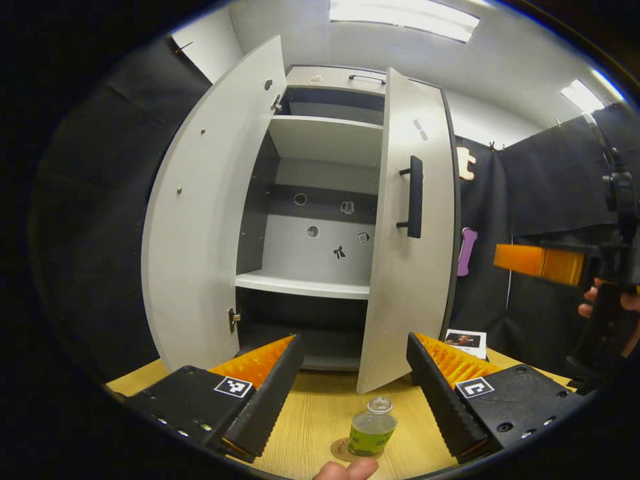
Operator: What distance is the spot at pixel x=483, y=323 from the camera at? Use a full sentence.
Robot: Relative to the camera, the spot at pixel x=483, y=323 sits at a depth of 88.9 centimeters.
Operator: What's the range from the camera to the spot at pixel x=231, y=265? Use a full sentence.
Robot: In camera coordinates, the spot at pixel x=231, y=265 has a depth of 38.8 centimeters.
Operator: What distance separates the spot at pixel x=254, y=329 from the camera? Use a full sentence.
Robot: From where the picture was taken, the spot at pixel x=254, y=329 is about 55.5 centimeters away.
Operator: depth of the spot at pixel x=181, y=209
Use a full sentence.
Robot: The spot at pixel x=181, y=209 is at a depth of 20.3 centimeters.
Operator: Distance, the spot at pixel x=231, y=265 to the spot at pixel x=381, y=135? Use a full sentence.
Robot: The direct distance between the spot at pixel x=231, y=265 and the spot at pixel x=381, y=135 works out to 48.4 centimeters.
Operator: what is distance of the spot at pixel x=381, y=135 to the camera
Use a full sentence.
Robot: Seen from the camera, the spot at pixel x=381, y=135 lies at a depth of 47.2 centimeters.
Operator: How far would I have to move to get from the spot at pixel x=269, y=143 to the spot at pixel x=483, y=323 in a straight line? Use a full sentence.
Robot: The 3D distance between the spot at pixel x=269, y=143 and the spot at pixel x=483, y=323 comes to 141.5 centimeters.
